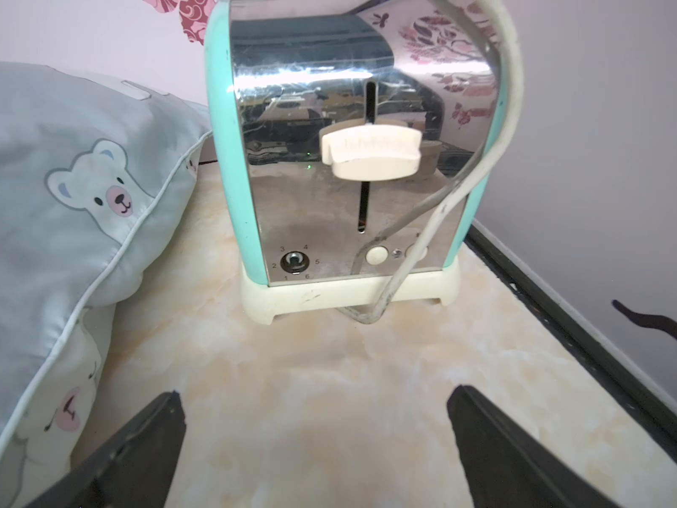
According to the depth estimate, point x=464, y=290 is 26.3 centimeters from the camera.
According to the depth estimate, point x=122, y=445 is 6.7 centimeters from the camera.
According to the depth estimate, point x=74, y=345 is 13.6 centimeters from the camera.
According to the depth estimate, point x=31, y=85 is 19.4 centimeters from the camera.
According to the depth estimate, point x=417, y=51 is 13.8 centimeters from the camera.
